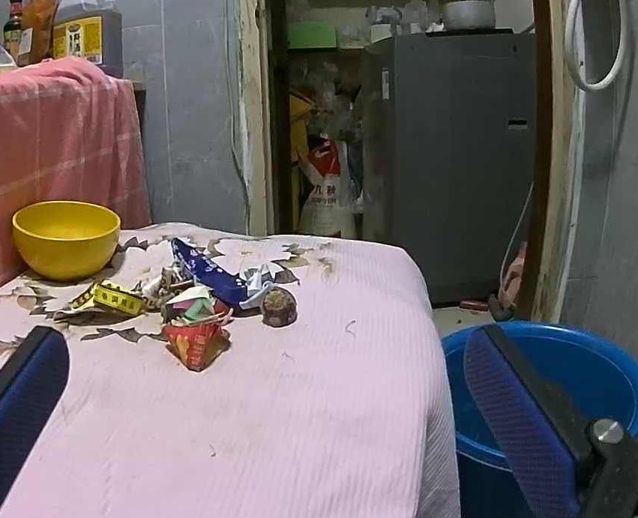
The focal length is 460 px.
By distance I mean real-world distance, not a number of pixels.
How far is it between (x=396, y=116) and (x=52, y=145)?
0.95m

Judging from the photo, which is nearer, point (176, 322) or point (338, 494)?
point (338, 494)

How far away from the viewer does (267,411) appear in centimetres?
30.5

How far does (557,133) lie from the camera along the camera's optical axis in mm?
944

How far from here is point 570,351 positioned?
0.52 metres

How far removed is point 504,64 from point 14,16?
131.8 cm

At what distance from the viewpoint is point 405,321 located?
1.345 ft

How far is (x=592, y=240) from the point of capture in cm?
98.4

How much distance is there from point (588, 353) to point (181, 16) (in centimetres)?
92.9

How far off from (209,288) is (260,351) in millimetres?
88

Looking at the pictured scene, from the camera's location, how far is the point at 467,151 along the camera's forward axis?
1.29 m

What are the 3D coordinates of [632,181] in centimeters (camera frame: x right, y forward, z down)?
(70.2, 83.9, -14.4)

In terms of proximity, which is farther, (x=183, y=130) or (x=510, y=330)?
(x=183, y=130)

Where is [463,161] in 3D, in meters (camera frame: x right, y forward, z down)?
(0.434, 1.300, -0.277)

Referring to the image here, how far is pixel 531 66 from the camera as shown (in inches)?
48.11

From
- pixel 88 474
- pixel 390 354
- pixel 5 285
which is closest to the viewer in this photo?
pixel 88 474

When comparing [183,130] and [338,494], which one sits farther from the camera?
[183,130]

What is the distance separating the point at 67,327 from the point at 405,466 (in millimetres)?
313

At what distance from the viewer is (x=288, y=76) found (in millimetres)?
1774

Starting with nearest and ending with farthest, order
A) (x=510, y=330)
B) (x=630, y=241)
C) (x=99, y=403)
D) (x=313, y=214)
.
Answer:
1. (x=99, y=403)
2. (x=510, y=330)
3. (x=630, y=241)
4. (x=313, y=214)

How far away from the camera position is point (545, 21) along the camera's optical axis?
0.89 m

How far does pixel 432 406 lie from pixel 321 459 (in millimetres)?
93

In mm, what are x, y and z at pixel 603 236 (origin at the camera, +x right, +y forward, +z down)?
(701, 973, -32)
